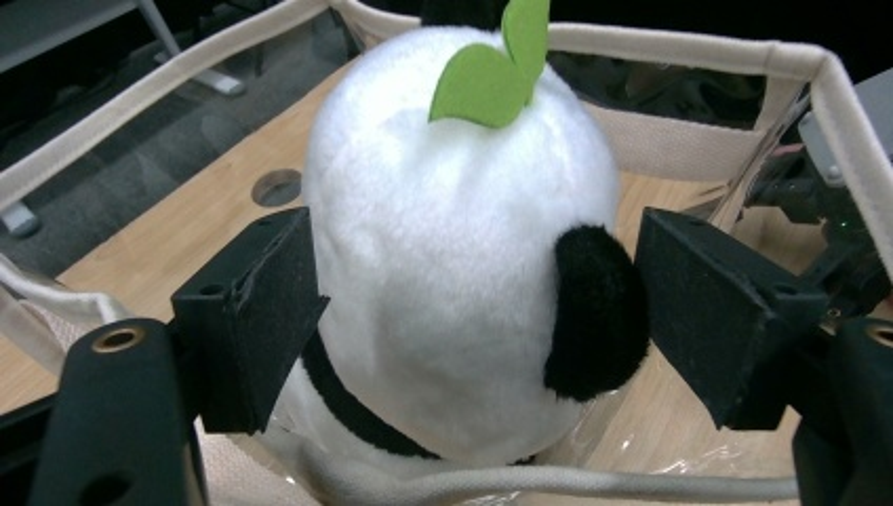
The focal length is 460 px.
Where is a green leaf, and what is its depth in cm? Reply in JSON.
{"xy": [481, 93], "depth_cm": 9.9}
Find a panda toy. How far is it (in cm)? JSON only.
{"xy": [485, 321], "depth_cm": 10.2}
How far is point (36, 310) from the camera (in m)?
0.168
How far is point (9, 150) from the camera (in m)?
1.526
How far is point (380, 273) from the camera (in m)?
0.107
